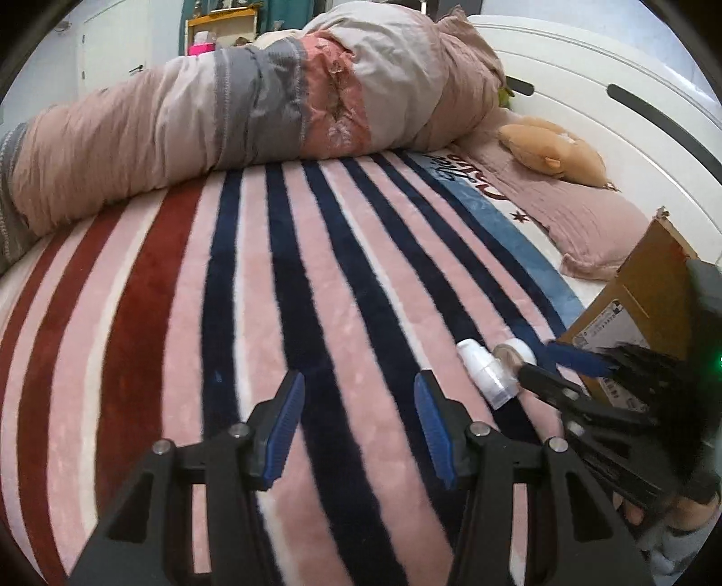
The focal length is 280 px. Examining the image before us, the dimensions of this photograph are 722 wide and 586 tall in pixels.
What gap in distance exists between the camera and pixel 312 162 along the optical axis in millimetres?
458

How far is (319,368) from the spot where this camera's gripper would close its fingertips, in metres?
0.08

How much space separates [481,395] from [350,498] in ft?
0.42

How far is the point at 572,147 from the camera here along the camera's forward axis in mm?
361

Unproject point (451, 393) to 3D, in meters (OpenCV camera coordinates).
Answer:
(0.069, 0.068, 0.196)

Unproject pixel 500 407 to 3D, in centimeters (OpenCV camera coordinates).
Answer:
(10.9, 8.0, 18.6)

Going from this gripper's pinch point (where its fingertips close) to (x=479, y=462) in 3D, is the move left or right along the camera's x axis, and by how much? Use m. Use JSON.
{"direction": "right", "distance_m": 0.034}

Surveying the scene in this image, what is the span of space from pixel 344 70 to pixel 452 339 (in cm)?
44.4

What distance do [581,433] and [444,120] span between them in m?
0.58

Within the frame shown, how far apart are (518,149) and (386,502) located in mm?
559

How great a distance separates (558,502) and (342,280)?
241mm

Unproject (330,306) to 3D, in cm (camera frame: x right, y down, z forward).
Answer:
(-2.5, 0.1, 23.9)

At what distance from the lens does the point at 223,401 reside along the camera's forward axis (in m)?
0.17

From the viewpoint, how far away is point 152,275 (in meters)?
0.24

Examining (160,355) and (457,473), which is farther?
(160,355)

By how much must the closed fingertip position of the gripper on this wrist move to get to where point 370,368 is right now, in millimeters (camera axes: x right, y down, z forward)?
(8, 13, 73)

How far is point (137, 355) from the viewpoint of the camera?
17.7cm

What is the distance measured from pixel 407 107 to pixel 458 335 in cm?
41.5

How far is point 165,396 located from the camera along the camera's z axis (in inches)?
6.37

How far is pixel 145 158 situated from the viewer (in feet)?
0.92

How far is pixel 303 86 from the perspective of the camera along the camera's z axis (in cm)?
33.6

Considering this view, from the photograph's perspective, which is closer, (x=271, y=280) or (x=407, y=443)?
(x=407, y=443)

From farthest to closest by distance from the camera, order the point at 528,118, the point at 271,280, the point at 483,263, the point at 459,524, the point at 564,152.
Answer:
the point at 528,118 > the point at 564,152 > the point at 483,263 > the point at 271,280 > the point at 459,524

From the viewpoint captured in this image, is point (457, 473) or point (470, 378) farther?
point (470, 378)

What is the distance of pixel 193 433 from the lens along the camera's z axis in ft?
0.49

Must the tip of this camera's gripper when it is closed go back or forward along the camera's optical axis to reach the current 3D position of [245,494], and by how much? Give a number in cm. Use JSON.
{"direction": "back", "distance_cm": 7.7}

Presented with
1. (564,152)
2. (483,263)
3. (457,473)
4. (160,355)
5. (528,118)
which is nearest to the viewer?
(457,473)
